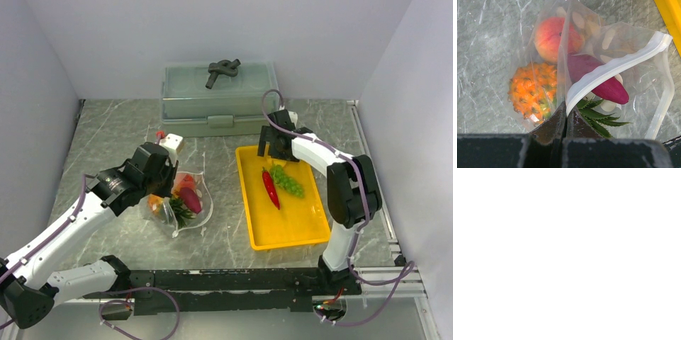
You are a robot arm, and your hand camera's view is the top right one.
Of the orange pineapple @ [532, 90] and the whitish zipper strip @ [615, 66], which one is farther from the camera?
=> orange pineapple
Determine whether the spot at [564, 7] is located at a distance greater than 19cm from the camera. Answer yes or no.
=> Yes
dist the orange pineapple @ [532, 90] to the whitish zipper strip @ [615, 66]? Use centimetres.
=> 15.4
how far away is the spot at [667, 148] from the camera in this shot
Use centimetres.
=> 34.7
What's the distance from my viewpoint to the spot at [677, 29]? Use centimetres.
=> 28.9
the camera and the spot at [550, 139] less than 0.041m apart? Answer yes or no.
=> No
